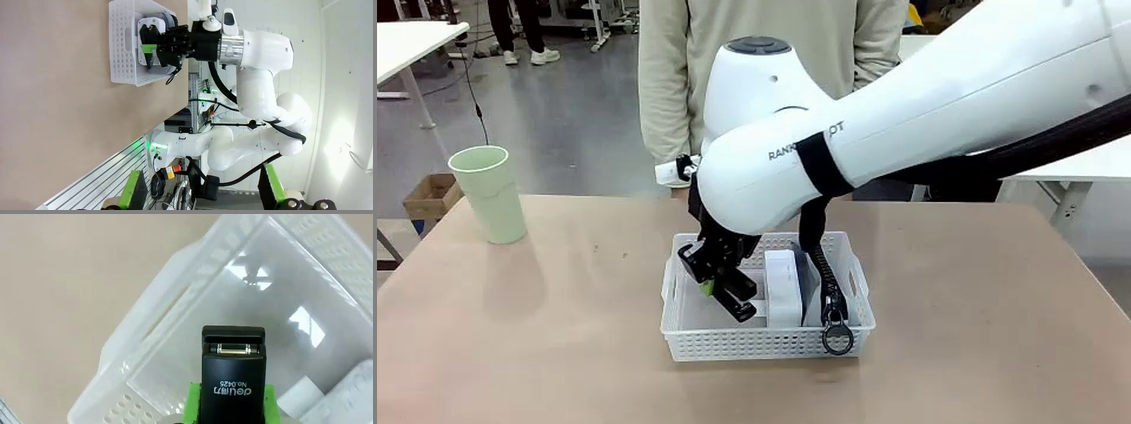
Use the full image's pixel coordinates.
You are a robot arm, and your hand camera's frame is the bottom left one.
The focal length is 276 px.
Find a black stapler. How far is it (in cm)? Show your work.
Pixel: (232, 395)
Edge pixels: (199, 407), (263, 409)
Apparent span = sqrt((263 - 199)^2 + (409 - 407)^2) = 64 px
Real span: about 2.8 cm
Distance = focal length * real span / apparent span = 276 * 2.8 / 64 = 12.1 cm
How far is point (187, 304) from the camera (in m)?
0.222
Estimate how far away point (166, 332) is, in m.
0.229
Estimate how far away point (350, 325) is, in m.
0.209
